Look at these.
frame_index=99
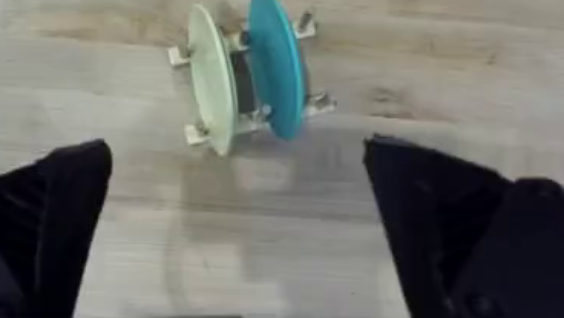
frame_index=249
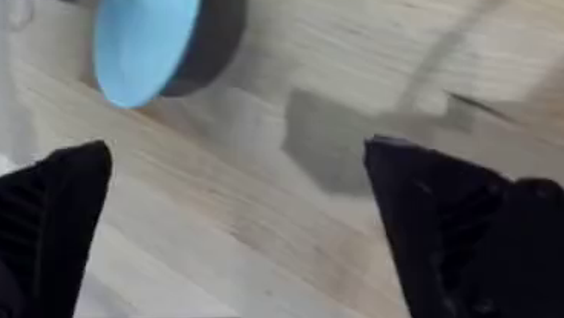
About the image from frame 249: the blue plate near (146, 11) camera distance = 13.3in
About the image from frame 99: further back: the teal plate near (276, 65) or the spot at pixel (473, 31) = the spot at pixel (473, 31)
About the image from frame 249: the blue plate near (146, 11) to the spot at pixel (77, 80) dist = 3.6in
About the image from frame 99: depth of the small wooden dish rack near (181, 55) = 18.0in
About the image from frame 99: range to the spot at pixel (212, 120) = 17.2in
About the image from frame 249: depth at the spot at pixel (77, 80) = 15.5in
